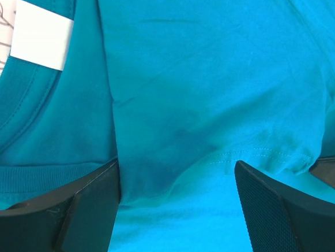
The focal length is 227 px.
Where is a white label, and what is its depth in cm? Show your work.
Pixel: (40, 34)
Edges: (31, 62), (47, 10)
Apparent size = sqrt((47 - 31)**2 + (62 - 10)**2) = 54 px
Real size ~ 2.6 cm
Distance = focal length * real size / apparent size = 227 * 2.6 / 54 = 10.9 cm
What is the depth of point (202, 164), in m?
0.164
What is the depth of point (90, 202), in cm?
9.6
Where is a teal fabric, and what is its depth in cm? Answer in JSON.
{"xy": [202, 83], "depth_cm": 14.5}
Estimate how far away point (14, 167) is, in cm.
12.9
